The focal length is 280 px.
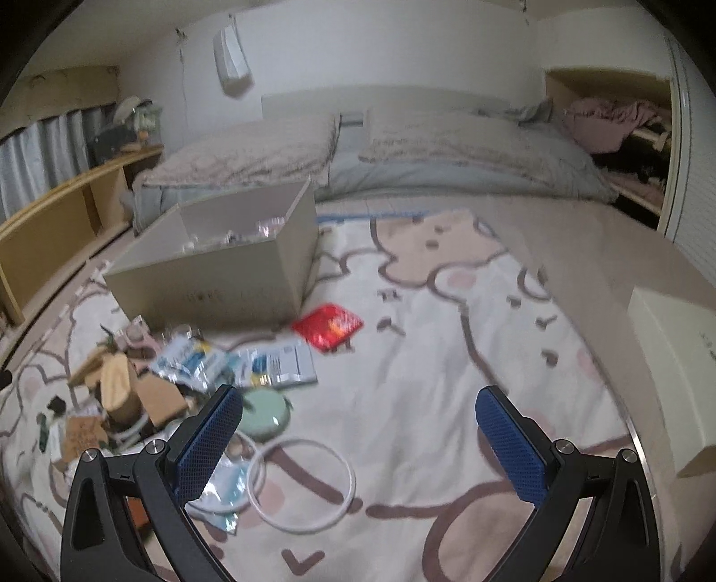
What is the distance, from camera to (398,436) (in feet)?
0.668

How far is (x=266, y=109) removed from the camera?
940 millimetres

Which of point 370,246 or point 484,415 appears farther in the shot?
point 370,246

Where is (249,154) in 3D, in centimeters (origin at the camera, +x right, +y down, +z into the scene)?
(-37.7, -51.9, 77.5)

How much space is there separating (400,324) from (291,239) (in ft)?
0.547

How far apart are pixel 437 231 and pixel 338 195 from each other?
16.34 inches

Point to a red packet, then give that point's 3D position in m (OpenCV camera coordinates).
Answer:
(328, 326), at (-0.037, 0.021, 0.315)

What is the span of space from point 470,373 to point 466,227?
13.56 inches

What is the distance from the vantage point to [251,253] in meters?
0.273

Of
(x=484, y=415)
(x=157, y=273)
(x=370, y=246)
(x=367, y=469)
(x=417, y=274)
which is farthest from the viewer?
(x=370, y=246)

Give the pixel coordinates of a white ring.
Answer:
[300,485]

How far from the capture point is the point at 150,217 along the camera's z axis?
0.707 meters

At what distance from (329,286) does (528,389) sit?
283 millimetres

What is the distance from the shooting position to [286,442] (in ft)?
0.666

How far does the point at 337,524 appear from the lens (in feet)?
0.484

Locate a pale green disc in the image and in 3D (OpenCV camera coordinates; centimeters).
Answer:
[264,413], at (-8.3, 9.2, 21.6)

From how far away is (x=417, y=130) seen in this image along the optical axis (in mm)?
772

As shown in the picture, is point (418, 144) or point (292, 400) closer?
point (292, 400)

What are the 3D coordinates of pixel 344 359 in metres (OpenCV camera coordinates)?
(-0.017, 0.052, 0.277)

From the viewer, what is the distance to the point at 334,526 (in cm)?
14.7

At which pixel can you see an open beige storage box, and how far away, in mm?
(215, 287), 298 mm
